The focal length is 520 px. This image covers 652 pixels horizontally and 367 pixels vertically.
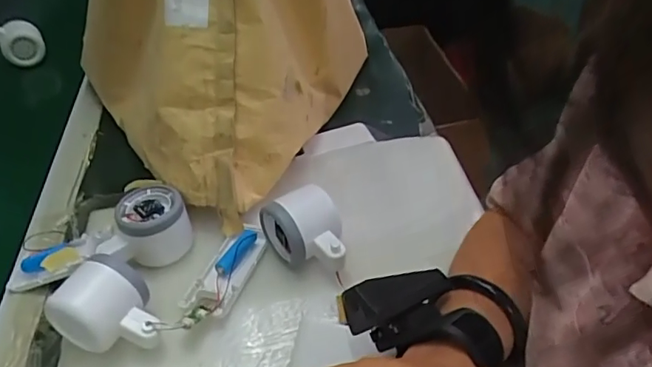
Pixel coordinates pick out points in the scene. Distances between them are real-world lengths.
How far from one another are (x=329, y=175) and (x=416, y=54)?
0.79 meters

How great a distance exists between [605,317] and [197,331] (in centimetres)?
28.3

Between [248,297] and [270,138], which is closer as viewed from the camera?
[248,297]

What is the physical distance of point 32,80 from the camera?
82.1 cm

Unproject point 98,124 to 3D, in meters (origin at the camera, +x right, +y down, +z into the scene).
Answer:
(-0.282, -0.073, 0.647)

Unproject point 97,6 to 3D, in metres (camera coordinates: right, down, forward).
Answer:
(-0.250, -0.194, 0.572)

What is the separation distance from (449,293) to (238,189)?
0.748 ft

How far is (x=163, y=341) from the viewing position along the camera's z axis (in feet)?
1.32

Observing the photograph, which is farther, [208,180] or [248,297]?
[208,180]

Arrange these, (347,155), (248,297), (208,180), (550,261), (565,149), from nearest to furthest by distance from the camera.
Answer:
(550,261) → (565,149) → (248,297) → (208,180) → (347,155)

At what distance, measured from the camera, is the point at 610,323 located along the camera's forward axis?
10.58 inches

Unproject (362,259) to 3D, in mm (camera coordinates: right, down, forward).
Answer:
(32, 66, 454)

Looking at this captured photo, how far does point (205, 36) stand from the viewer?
471 millimetres

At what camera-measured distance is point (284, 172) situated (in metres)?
0.52

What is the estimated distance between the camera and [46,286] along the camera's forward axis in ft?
1.50

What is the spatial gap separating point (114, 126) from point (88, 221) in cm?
15.1

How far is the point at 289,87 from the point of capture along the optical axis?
522 millimetres

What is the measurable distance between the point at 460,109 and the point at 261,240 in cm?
107.3

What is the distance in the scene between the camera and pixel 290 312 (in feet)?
1.38

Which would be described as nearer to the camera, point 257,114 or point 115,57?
point 257,114

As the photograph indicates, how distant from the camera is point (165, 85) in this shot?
0.48 metres

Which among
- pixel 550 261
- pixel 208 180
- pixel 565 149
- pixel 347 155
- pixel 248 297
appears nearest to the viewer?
pixel 550 261

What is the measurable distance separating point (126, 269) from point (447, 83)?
44.34 inches
